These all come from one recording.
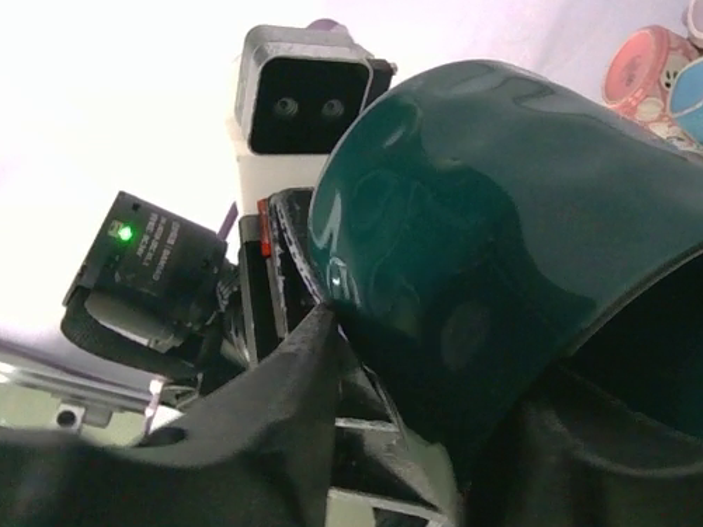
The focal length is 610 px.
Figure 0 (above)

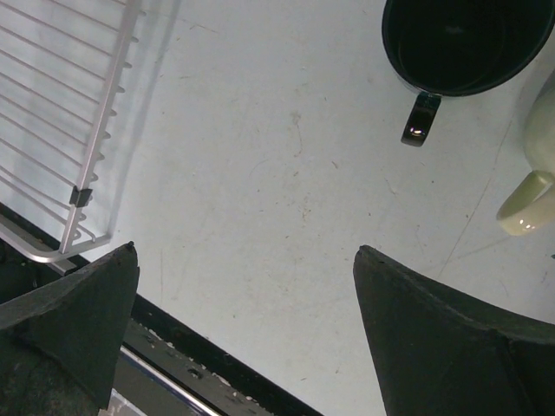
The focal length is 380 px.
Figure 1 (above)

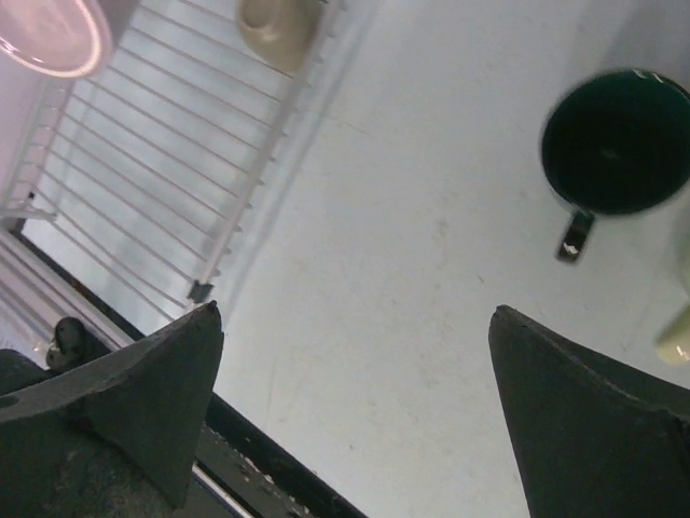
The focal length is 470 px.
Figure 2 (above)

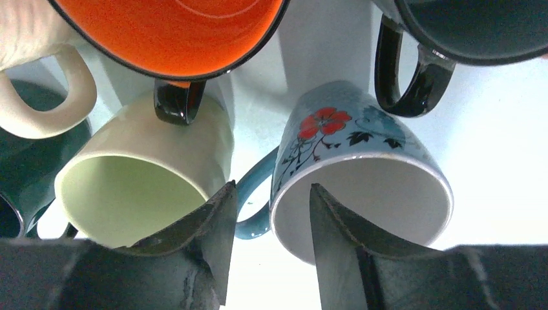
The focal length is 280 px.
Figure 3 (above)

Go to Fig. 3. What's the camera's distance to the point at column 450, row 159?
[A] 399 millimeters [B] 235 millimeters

[B]

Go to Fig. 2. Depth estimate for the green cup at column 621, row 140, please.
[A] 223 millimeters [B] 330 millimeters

[B]

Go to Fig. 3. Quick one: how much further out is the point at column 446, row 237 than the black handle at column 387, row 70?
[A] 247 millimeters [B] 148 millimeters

[B]

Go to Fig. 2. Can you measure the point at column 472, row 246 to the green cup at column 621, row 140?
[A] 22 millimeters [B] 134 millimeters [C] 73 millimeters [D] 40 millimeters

[B]

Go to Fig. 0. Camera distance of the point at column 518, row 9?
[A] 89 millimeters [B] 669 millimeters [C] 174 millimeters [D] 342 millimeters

[B]

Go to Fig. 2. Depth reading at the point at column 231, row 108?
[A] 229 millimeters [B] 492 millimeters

[B]

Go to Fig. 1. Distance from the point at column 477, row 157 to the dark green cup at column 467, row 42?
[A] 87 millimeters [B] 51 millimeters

[A]

